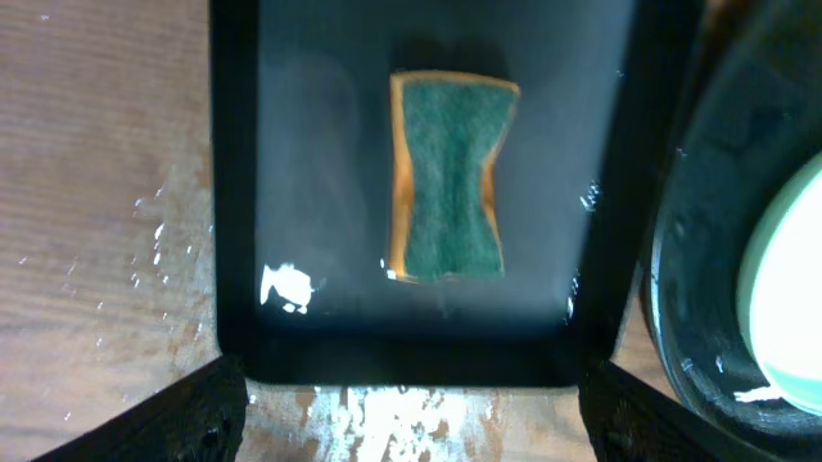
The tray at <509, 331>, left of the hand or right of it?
right
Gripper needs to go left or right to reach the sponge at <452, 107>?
right
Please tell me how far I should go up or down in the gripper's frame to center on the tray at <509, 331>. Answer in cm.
8.4 centimetres down
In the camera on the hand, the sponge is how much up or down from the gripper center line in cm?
4.3 centimetres up
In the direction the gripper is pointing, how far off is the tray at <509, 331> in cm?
11.9 centimetres
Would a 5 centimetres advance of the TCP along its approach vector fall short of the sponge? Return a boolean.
true
